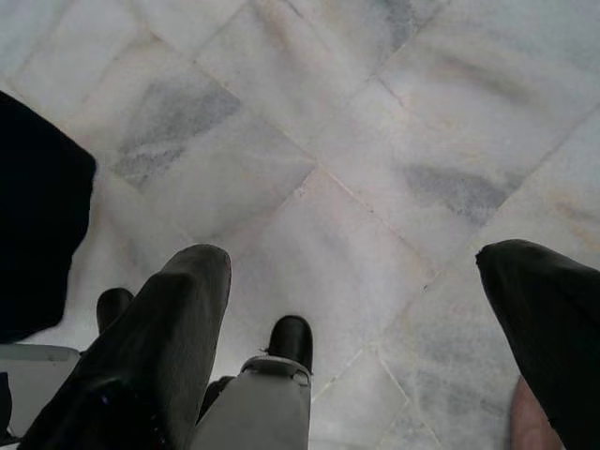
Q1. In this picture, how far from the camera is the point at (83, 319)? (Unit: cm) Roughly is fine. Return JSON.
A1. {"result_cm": 63}

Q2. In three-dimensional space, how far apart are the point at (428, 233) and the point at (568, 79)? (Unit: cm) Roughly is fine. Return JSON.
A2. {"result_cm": 37}

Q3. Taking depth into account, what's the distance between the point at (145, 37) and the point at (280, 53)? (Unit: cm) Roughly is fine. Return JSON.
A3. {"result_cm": 24}

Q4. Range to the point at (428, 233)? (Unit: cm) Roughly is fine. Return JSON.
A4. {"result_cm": 63}

